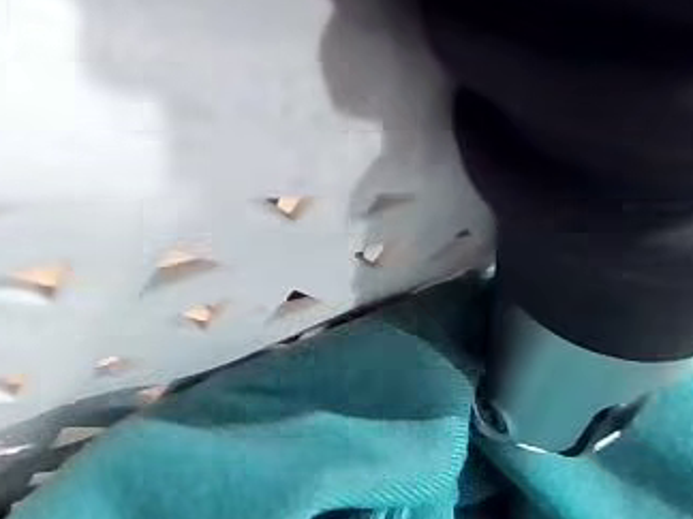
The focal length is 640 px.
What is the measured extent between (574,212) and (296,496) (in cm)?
4.4

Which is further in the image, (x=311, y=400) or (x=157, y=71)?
(x=311, y=400)

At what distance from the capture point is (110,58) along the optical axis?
1.89 inches

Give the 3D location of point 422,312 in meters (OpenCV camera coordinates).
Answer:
(0.011, 0.008, 0.091)

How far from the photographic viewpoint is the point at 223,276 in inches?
2.76

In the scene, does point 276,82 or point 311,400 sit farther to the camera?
point 311,400

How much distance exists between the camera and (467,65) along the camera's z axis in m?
0.061

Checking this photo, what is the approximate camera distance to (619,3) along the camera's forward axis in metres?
0.050

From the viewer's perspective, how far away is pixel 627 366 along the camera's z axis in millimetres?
78

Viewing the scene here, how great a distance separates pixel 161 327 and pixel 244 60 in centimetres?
3.4

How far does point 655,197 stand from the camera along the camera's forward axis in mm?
61

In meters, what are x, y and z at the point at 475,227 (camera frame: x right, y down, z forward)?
(0.016, -0.004, 0.082)

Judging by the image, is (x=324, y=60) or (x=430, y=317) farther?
(x=430, y=317)

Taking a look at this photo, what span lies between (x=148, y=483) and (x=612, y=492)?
68 mm

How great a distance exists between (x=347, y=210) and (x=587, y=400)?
44 mm

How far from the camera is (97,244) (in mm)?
57

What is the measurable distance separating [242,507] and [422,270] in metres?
0.037

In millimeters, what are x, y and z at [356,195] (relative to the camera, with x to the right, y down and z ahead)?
(1, -7, 69)

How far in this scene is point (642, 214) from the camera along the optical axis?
6.2 centimetres

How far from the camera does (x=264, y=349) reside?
88mm
